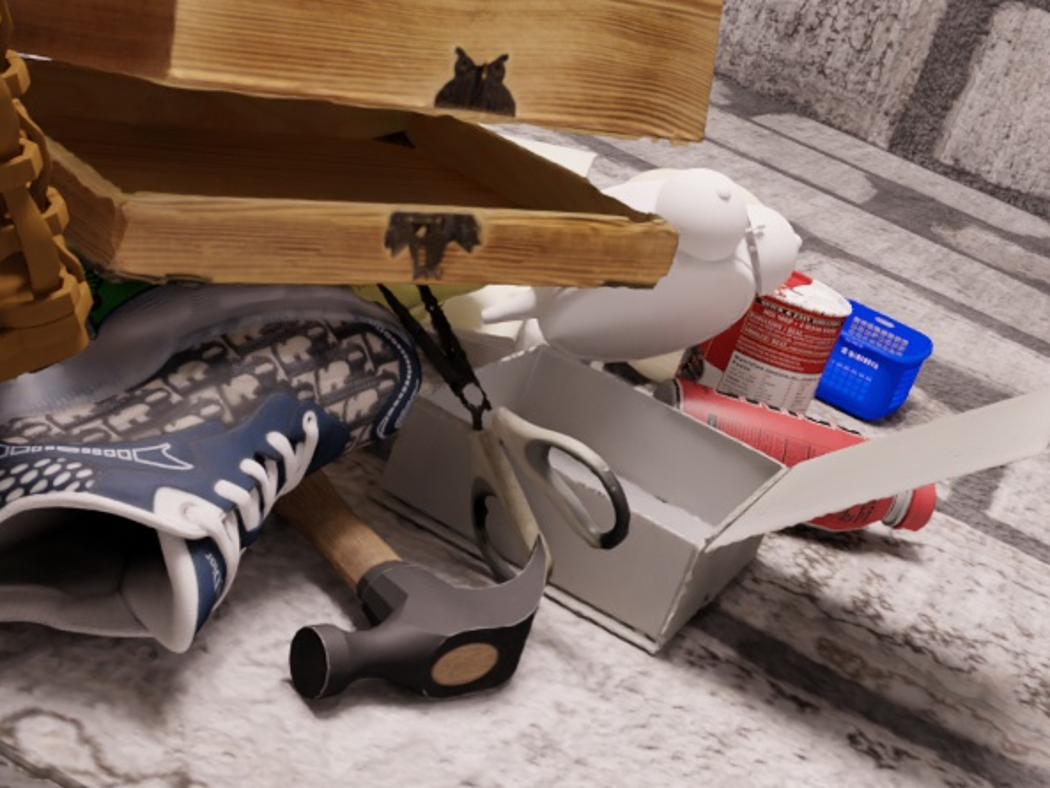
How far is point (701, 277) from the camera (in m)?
1.054
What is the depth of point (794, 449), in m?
0.914
